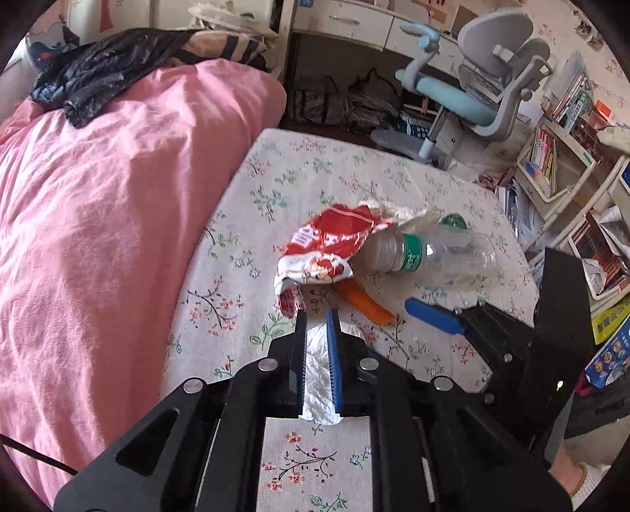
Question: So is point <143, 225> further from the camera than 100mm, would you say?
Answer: Yep

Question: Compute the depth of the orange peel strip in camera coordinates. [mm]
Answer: 203mm

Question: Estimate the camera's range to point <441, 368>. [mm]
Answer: 195mm

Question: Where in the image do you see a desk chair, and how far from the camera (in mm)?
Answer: <484, 91>, 489mm

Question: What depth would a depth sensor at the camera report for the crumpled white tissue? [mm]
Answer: 146mm

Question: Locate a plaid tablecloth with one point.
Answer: No plaid tablecloth in view, so I can't say.

